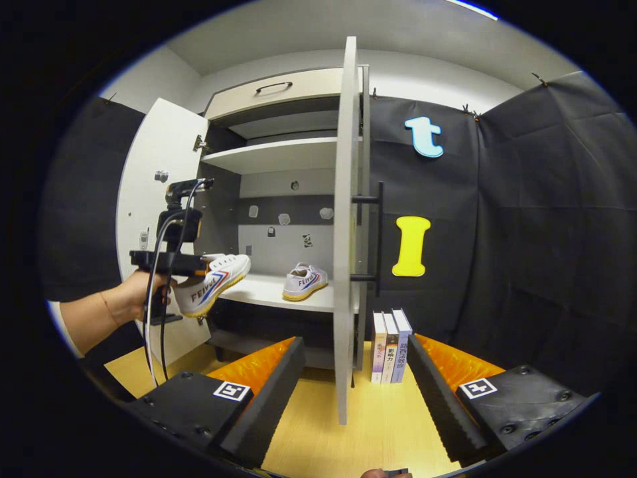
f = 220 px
The range from the camera to the spot at (268, 94) is 47.4 cm.
The spot at (403, 261) has a depth from the camera of 98.5 cm.
In camera coordinates, the spot at (460, 232) has a depth of 93.5 cm.
The depth of the spot at (203, 176) minus the depth of the spot at (282, 93) comes out to 12.4 cm.
